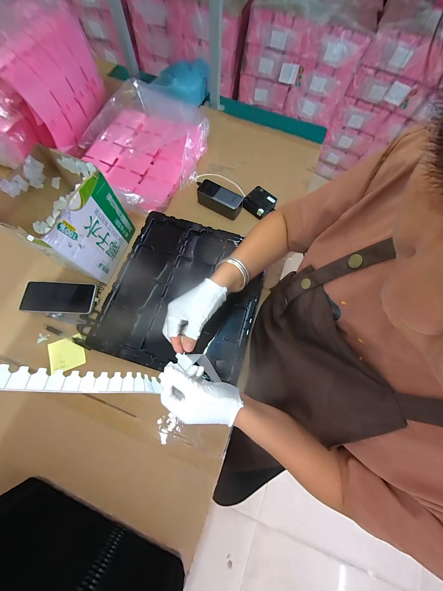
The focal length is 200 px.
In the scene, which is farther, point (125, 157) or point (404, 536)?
point (125, 157)

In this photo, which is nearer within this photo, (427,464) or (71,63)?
(427,464)

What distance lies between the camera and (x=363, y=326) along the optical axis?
232 millimetres

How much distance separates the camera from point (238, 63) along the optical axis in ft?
4.19

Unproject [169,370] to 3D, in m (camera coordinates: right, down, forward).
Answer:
(-0.076, 0.112, 0.297)

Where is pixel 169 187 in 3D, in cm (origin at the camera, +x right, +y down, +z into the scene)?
(-15.4, -32.3, 59.8)

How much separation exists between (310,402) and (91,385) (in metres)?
0.34

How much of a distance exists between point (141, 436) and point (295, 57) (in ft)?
6.35

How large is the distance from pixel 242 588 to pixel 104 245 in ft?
5.50

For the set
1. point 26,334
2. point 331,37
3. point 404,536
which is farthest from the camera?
point 331,37

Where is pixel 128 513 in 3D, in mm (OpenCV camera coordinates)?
(-177, 417, 383)

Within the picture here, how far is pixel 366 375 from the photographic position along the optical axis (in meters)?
0.23

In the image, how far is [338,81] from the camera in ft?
3.90

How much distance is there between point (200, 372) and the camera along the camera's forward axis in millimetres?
314

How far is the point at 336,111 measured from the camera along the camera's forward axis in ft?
4.18

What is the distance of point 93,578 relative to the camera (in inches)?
11.49

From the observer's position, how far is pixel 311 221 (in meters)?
0.31

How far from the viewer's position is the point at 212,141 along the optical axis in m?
0.67

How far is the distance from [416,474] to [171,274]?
48.3 centimetres

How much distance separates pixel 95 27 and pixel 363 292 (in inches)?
79.19

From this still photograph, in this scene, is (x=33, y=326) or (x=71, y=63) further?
(x=71, y=63)

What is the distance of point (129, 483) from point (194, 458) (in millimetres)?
133

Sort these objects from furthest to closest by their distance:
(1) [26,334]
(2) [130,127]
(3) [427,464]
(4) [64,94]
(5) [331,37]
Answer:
(5) [331,37] → (2) [130,127] → (4) [64,94] → (1) [26,334] → (3) [427,464]
